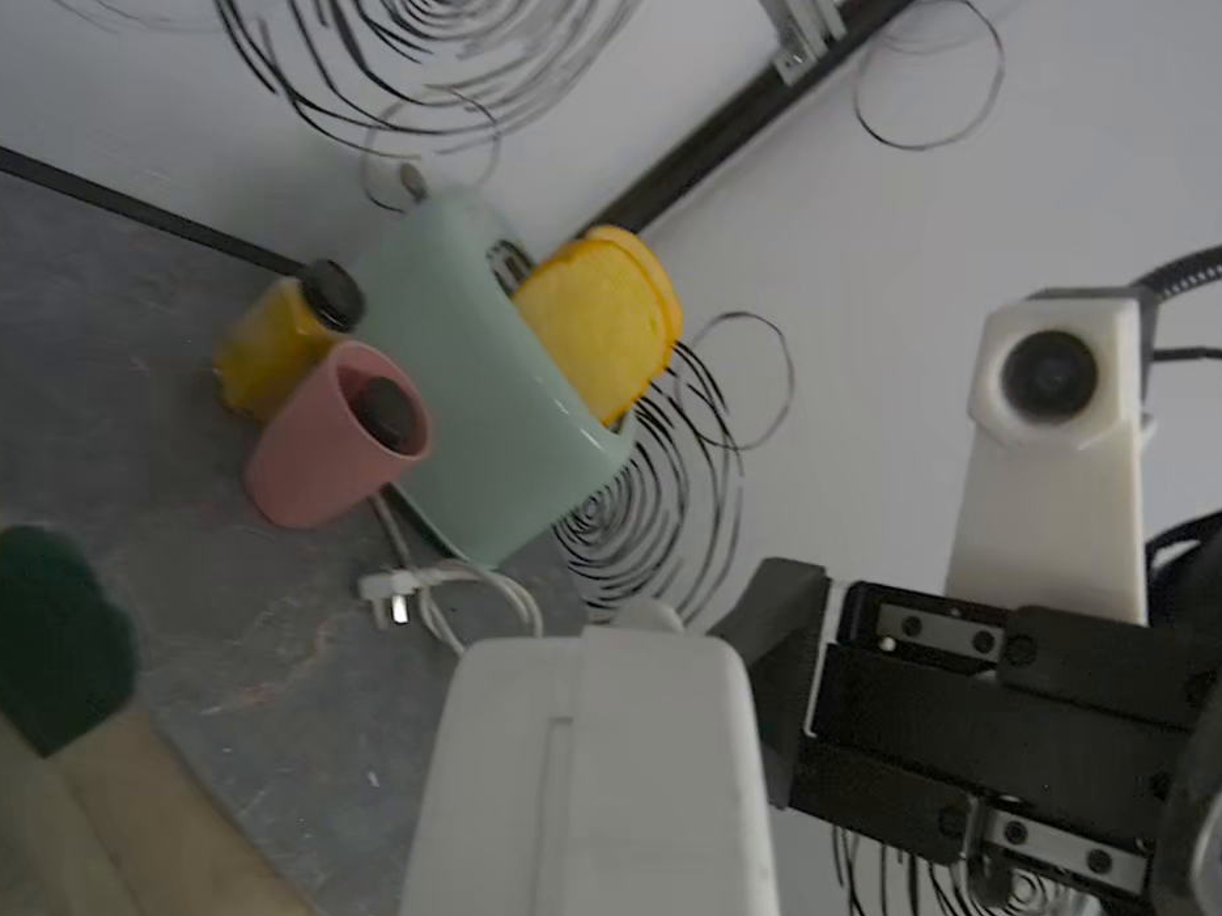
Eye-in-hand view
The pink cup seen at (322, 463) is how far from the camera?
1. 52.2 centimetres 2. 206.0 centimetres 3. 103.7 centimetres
1. 52.2 centimetres
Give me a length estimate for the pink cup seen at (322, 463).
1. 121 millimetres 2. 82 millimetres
1. 121 millimetres
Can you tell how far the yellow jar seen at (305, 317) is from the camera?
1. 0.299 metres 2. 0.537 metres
2. 0.537 metres
